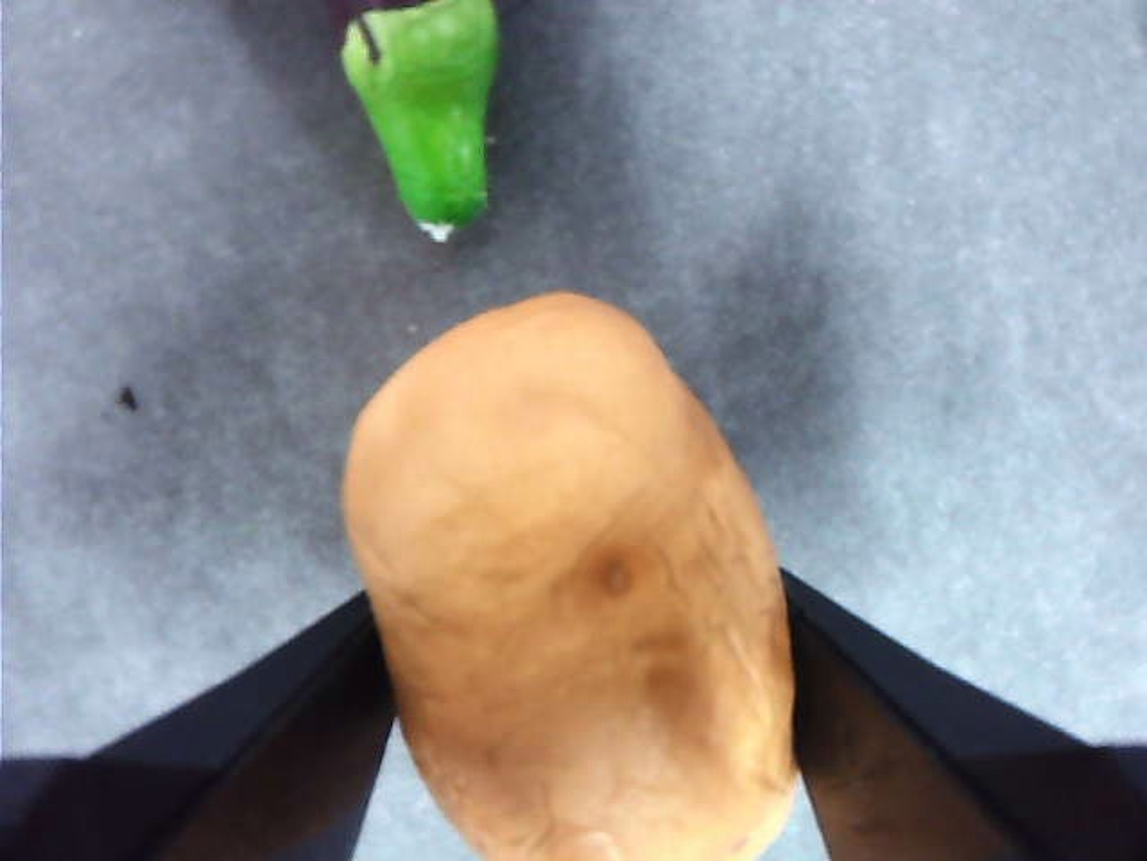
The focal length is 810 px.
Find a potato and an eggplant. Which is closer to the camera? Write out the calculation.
Potato: at (574, 573), depth ≈ 9.5 cm
Eggplant: at (431, 106), depth ≈ 11.6 cm
Depths: 9.5 < 11.6
Closer to the camera: potato
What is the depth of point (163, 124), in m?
0.133
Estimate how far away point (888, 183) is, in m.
0.152
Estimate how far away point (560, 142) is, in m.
0.142
